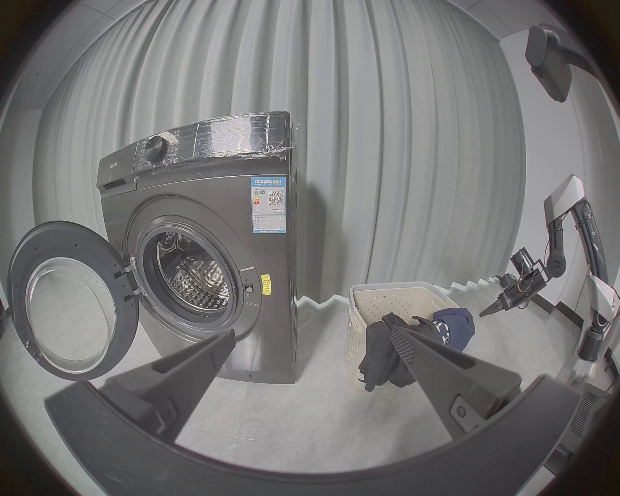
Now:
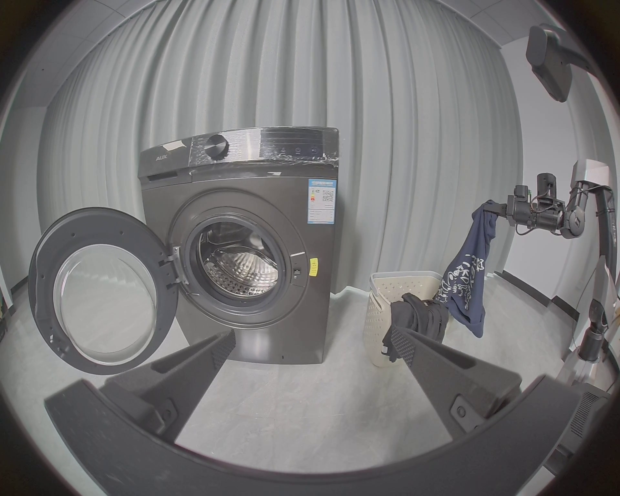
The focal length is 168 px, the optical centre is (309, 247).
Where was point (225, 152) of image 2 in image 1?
[163, 154]
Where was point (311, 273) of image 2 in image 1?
[264, 291]
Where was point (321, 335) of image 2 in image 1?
[287, 357]
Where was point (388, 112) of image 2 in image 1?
[376, 103]
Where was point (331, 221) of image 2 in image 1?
[282, 229]
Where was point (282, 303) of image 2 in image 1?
[239, 322]
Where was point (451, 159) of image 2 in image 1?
[449, 154]
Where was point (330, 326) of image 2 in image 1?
[309, 340]
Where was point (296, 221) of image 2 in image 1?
[240, 230]
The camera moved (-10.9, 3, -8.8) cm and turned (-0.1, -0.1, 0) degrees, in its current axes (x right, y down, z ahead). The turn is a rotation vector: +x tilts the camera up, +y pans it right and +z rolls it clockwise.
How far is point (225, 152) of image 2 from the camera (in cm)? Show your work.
Match in image 1: (163, 154)
Lens distortion: too large to triangulate
Depth by eye ~ 34.7 cm
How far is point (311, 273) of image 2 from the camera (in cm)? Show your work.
Match in image 1: (264, 291)
Lens distortion: small
Corrected for the turn = (264, 291) rotated by (0.1, 0.1, 0) degrees = (264, 291)
Disparity in x = 264 - 311 = -47 px
Pixels from centre = 264 - 309 = -45 px
Depth = (focal length * move right - pixels from centre * move ahead) / disparity = (168 * (-10.9) - (-45) * (-8.8)) / (-47) = (-1831.2 - 396) / (-47) = -2227.2 / (-47) = 47.4 cm
